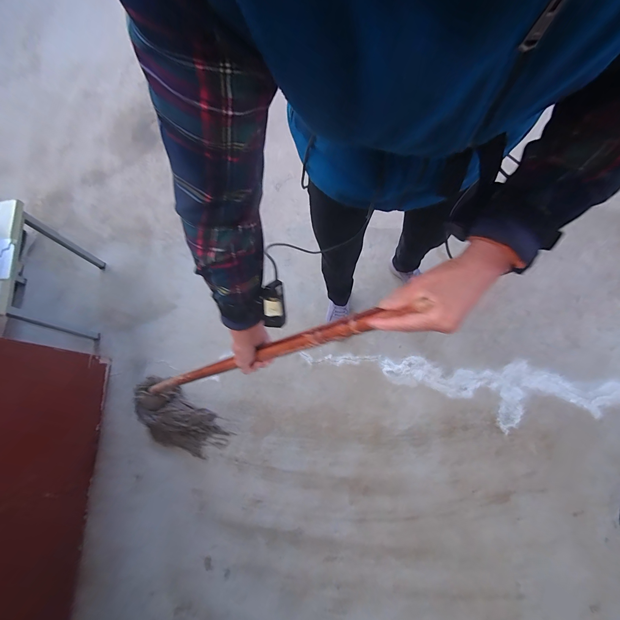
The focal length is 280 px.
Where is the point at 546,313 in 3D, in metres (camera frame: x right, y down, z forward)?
(0.951, 0.013, 1.141)

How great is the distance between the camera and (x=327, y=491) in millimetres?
978

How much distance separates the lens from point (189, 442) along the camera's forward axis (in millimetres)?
1029

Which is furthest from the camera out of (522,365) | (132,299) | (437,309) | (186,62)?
(132,299)

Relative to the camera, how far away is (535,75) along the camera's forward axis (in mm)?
187

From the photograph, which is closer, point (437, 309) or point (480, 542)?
point (437, 309)

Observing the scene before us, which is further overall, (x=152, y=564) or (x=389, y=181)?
(x=152, y=564)

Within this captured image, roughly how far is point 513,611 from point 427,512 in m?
0.334

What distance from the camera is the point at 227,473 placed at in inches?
39.63

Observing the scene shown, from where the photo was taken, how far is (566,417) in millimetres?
1015

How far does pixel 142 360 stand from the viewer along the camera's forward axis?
115.5cm

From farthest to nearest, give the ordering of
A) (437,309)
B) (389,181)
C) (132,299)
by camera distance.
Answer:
(132,299), (389,181), (437,309)

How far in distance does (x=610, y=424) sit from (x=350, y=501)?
938 millimetres

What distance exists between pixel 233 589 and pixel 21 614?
1.827 ft

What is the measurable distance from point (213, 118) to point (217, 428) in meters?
1.067

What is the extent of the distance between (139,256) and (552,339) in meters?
1.792

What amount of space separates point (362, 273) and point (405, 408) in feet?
1.855

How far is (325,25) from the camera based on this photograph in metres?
0.153

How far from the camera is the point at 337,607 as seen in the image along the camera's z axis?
88.1 cm

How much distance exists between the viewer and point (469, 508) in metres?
0.947

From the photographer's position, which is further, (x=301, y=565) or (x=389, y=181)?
(x=301, y=565)

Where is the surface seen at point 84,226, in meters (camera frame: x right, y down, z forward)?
(-1.114, -0.413, 1.399)

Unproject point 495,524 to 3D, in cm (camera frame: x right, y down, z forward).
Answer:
(60.7, 70.0, 92.7)
